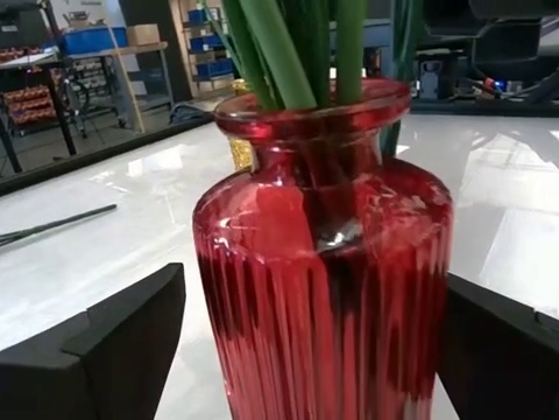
the red vase at (322, 268) distance from viewpoint = 0.065 m
the spot at (422, 107) distance from viewpoint = 0.603 m
the spot at (241, 365) distance from viewpoint = 0.081 m
